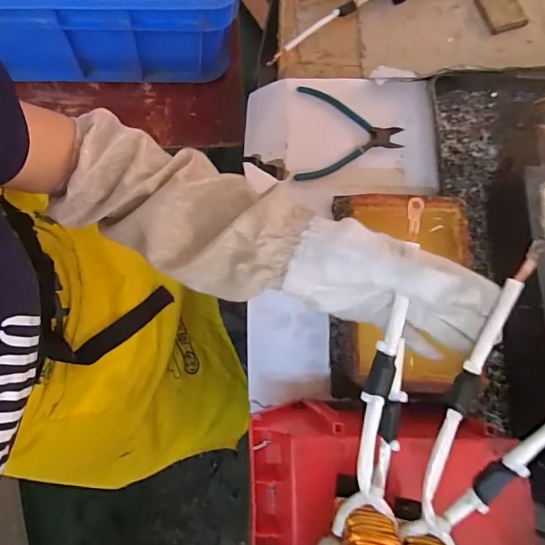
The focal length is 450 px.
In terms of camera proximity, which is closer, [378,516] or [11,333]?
[11,333]

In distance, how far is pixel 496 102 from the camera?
621 mm

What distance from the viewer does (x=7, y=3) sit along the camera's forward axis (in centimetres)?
44.6

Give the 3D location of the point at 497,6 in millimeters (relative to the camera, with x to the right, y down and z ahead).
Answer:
(321, -391, 655)

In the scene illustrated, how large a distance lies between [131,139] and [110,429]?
331 millimetres

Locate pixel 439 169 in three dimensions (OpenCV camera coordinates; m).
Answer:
(0.206, -0.136, 0.595)

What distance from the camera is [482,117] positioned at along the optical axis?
61.6 cm

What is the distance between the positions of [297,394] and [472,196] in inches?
12.86

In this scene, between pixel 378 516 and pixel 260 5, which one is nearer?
pixel 378 516

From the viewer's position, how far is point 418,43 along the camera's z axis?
644 mm

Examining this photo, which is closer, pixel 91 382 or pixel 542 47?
pixel 91 382

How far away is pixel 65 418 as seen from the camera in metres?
0.459

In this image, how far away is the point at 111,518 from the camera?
1.235m

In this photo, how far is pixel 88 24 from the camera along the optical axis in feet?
1.666

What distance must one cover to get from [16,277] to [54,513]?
1.186 meters

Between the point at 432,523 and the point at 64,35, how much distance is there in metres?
0.646

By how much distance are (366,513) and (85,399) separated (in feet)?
0.917

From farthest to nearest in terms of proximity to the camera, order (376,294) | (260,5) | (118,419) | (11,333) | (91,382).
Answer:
(260,5) → (118,419) → (91,382) → (376,294) → (11,333)

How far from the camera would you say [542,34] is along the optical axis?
2.169ft

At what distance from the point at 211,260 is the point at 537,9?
0.664m

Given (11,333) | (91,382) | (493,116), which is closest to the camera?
(11,333)

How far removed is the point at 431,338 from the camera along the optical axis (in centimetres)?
38.5

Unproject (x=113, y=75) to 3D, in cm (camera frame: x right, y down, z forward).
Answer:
(-25.5, -31.5, 64.3)
